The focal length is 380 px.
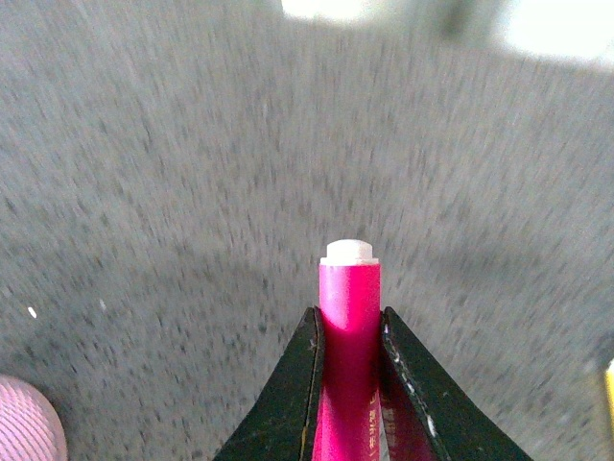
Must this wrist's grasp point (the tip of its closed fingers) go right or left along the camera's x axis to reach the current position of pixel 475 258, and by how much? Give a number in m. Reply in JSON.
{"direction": "right", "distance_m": 0.064}

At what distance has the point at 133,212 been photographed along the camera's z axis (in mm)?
182

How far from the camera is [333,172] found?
0.181 m

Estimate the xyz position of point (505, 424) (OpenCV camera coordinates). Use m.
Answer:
(0.074, 0.071, 0.142)

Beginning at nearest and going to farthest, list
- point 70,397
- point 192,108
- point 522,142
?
point 70,397
point 522,142
point 192,108

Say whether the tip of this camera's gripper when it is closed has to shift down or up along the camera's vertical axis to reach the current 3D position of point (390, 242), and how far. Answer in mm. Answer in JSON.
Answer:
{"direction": "up", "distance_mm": 19}

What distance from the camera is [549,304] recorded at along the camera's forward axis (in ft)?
0.507

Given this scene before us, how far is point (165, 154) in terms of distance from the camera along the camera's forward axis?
0.191 meters

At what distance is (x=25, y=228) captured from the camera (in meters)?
0.184

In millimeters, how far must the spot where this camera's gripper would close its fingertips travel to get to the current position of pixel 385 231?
78

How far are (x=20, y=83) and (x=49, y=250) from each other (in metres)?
0.109

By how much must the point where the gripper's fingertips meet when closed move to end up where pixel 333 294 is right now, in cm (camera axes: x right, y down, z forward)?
(-0.2, -0.9, -1.1)

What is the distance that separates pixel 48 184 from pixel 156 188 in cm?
5.8

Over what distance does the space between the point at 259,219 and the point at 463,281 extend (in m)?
0.093

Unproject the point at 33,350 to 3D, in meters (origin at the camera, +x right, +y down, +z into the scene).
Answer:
(-0.119, 0.050, 0.164)

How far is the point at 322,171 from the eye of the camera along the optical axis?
18.1cm

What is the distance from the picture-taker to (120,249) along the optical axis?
176mm

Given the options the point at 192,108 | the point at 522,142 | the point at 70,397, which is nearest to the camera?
the point at 70,397

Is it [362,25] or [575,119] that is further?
[362,25]

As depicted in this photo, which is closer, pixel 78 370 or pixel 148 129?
pixel 78 370

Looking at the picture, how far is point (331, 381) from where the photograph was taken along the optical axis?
0.289ft

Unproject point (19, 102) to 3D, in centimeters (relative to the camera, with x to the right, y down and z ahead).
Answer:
(-16.1, -7.4, 21.1)

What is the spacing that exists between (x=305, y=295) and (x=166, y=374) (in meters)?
0.066

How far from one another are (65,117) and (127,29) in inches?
2.53

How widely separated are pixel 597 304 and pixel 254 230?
14.6 cm

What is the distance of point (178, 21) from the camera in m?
0.219

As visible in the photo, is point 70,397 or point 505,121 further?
point 505,121
